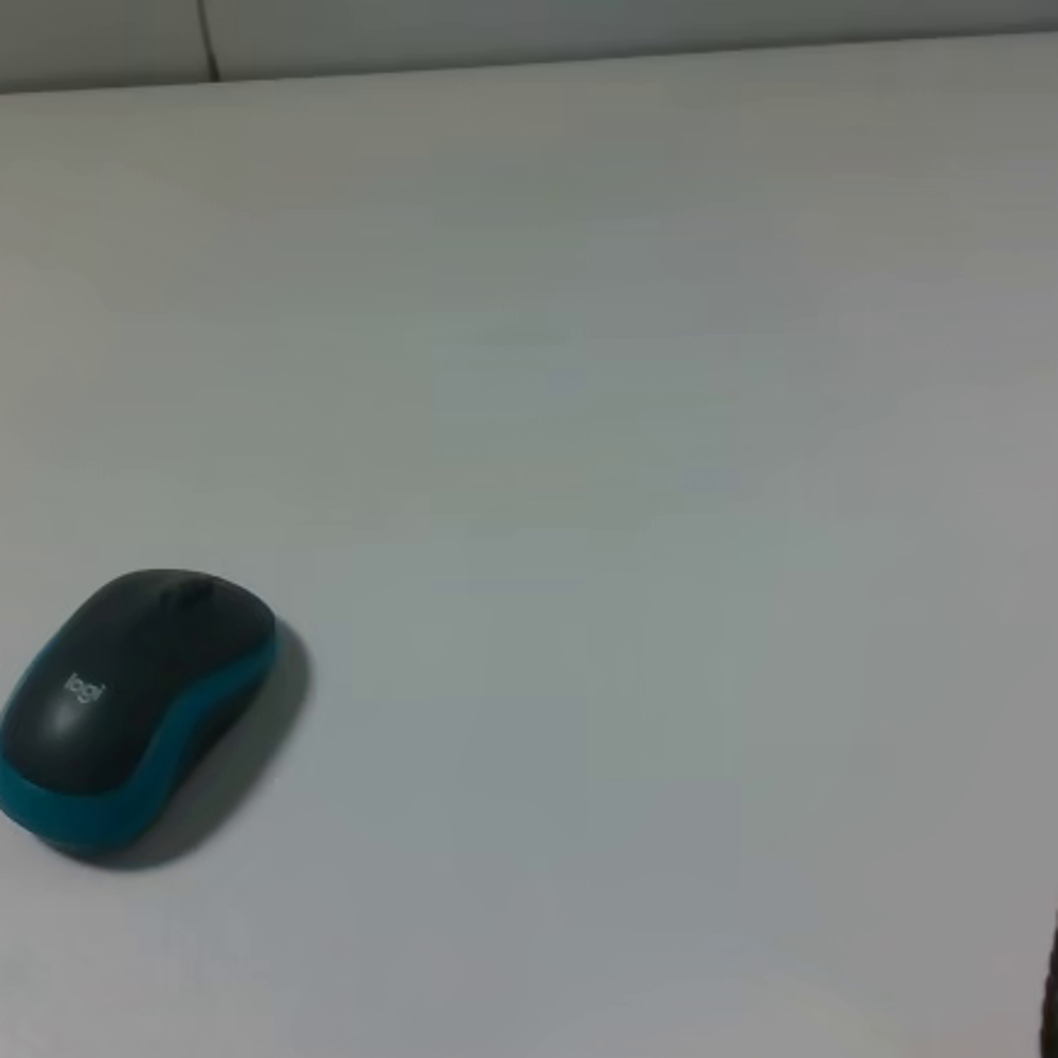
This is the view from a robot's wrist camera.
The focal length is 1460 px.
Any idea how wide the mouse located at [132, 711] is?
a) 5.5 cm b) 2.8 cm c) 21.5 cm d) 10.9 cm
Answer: a
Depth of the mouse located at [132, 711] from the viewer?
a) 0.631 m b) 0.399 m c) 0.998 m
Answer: b
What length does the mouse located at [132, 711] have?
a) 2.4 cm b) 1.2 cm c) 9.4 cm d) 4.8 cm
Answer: c
